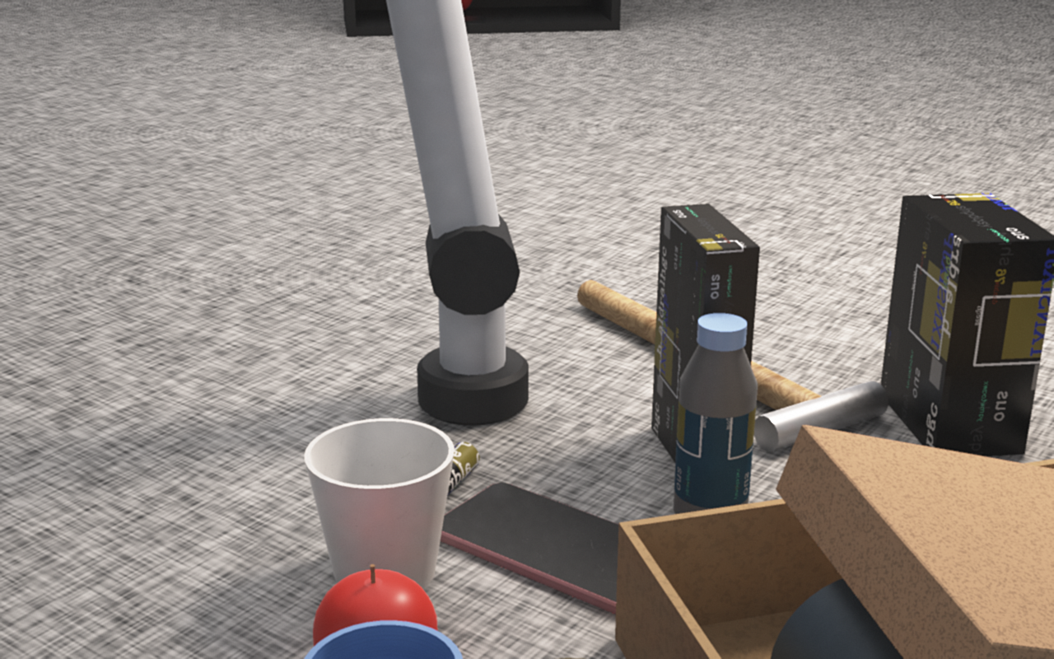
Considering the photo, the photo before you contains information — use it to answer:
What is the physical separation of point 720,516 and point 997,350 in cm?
30.0

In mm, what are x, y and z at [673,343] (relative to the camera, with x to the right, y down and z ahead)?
(101, 10, 908)

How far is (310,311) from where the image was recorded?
1.19m

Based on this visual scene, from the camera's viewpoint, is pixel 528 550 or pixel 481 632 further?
pixel 528 550

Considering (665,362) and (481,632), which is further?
(665,362)

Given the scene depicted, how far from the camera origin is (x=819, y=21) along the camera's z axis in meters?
2.64

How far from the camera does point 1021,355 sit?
90.8 cm

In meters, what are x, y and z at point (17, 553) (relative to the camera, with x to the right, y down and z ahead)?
(-0.315, 0.138, 0.817)

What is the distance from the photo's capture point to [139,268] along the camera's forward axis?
1.29 meters

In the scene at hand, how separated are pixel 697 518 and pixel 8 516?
0.45 metres

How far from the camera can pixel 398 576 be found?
0.69 meters

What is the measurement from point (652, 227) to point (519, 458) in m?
0.54

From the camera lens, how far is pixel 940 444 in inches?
36.56

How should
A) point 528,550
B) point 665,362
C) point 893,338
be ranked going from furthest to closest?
1. point 893,338
2. point 665,362
3. point 528,550

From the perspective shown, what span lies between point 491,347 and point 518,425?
6.2 centimetres

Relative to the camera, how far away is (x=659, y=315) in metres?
0.93

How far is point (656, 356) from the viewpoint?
0.95 meters

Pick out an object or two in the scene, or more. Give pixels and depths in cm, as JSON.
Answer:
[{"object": "phone", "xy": [539, 541], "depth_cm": 81.5}, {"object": "bottle", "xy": [715, 419], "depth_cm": 81.6}]
